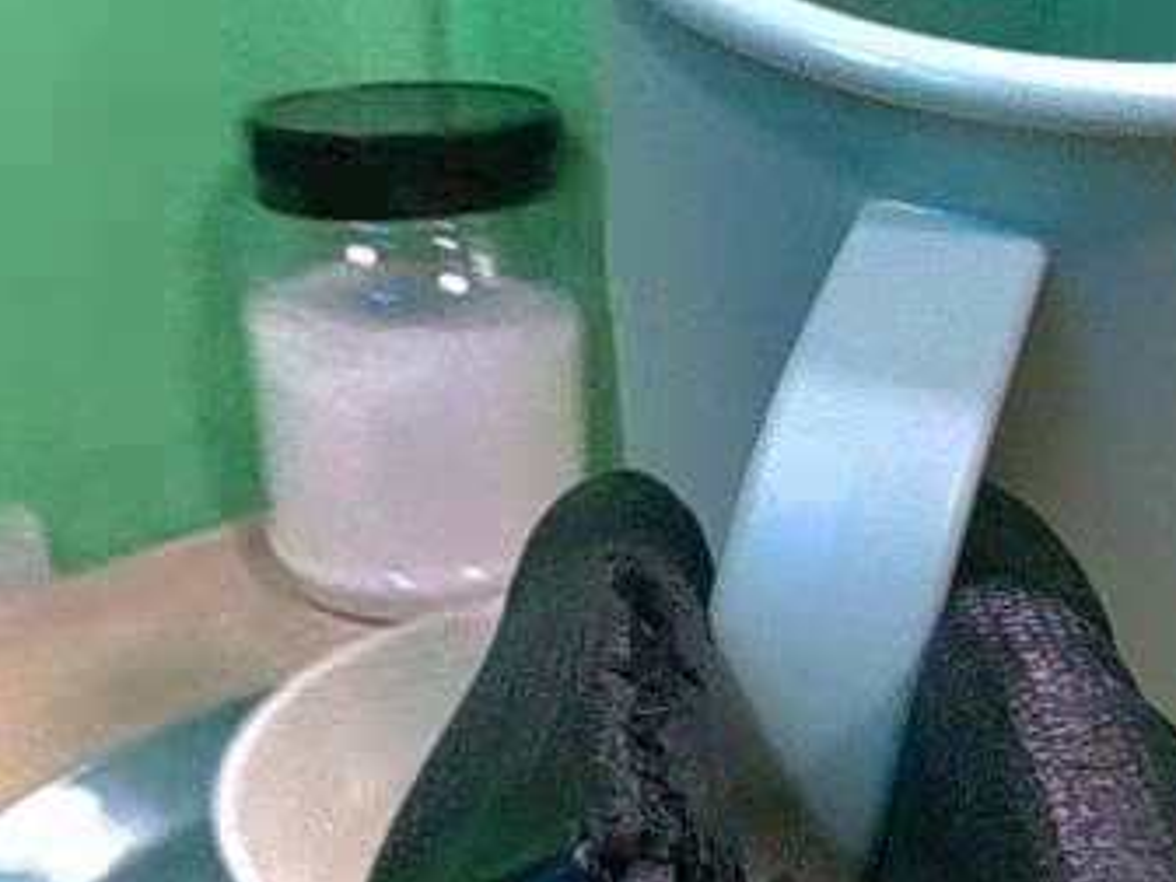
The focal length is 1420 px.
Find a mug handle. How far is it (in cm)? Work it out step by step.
Pixel: (834, 526)
Opposite edges: (739, 490), (953, 556)
Span in pixels = √((953 − 739)² + (556 − 490)²) = 224 px
Actual span ≈ 1.2 cm
Distance from the camera = focal length × actual span / span in pixels = 1420 × 1.2 / 224 = 7.6 cm
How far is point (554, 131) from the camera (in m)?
0.423
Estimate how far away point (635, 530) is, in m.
0.084
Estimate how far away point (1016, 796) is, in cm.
6.3
